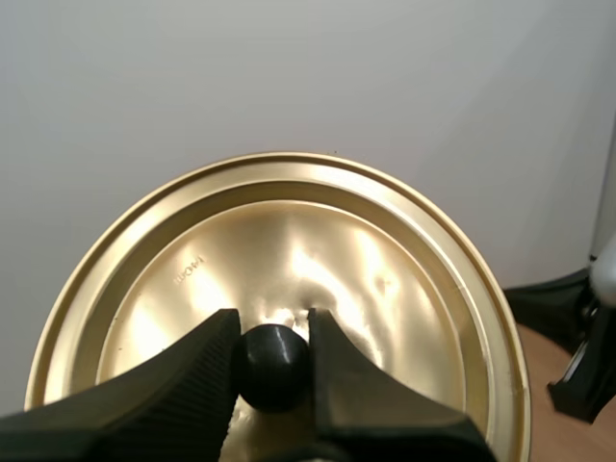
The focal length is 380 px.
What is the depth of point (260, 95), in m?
0.361
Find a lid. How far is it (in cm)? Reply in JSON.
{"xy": [272, 236], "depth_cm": 16.0}
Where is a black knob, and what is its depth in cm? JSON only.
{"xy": [270, 360], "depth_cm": 11.4}
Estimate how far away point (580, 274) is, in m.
0.273
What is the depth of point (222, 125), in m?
0.355
